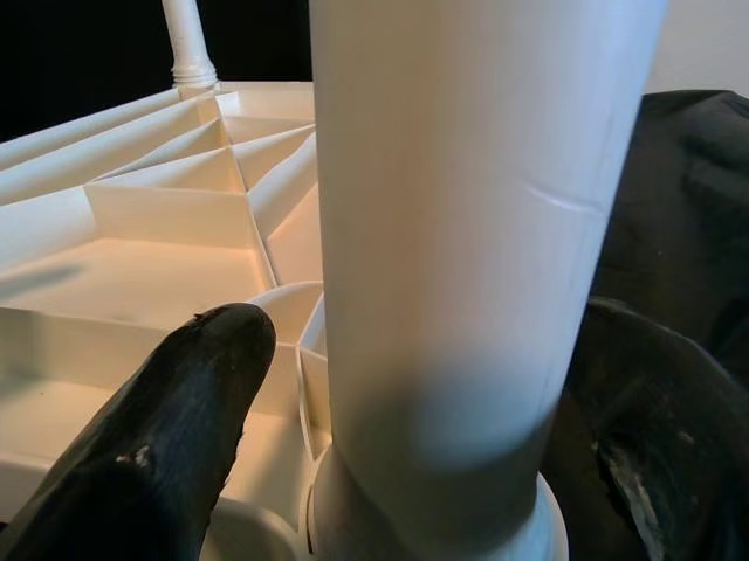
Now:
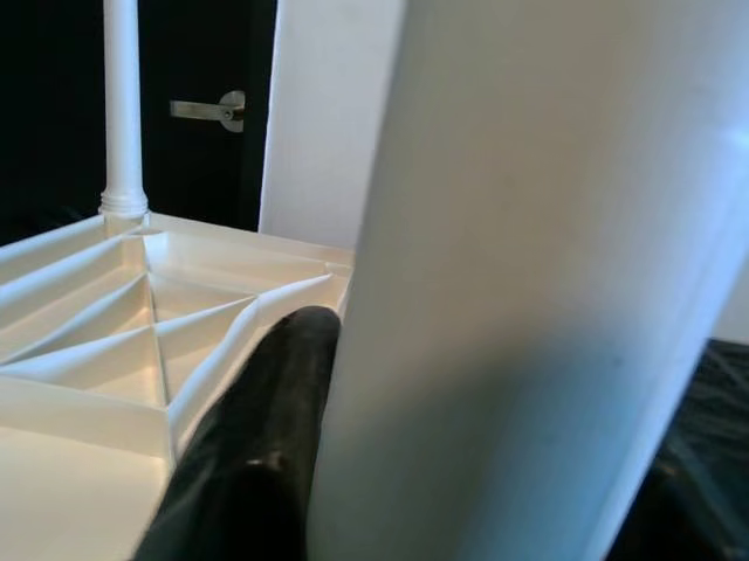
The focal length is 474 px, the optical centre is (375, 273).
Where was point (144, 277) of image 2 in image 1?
[219, 120]
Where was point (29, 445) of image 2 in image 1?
[138, 241]
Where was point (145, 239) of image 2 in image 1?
[217, 97]
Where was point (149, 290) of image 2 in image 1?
[225, 132]
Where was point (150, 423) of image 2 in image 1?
[234, 208]
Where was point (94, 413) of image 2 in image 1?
[184, 206]
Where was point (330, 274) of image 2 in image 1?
hidden
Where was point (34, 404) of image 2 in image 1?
[135, 208]
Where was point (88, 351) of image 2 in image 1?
[174, 169]
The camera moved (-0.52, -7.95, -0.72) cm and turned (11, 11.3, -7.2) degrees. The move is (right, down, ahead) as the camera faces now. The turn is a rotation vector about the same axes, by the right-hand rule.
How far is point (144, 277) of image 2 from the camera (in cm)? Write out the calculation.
Same point in image 1: (219, 120)
Lens distortion: small
Corrected for the turn = (219, 120) rotated by (-11, -11.3, 7.2) degrees = (134, 183)
Disparity in y = 183 - 277 = -94 px
Pixels from centre = 183 - 273 = -90 px
Depth = (focal length * move down - pixels from centre * move ahead) / disparity = (474 * (-7.95) - (-90) * (-0.72)) / (-94) = (-3768.3 - 64.8) / (-94) = -3833.1 / (-94) = 40.8 cm
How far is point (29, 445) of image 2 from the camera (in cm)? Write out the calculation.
Same point in image 1: (138, 241)
Lens distortion: small
Corrected for the turn = (138, 241) rotated by (-11, -11.3, 7.2) degrees = (8, 294)
Disparity in y = 294 - 445 = -151 px
Pixels from centre = 294 - 273 = 21 px
Depth = (focal length * move down - pixels from centre * move ahead) / disparity = (474 * (-7.95) - 21 * (-0.72)) / (-151) = (-3768.3 - (-15.12)) / (-151) = -3753.18 / (-151) = 24.9 cm
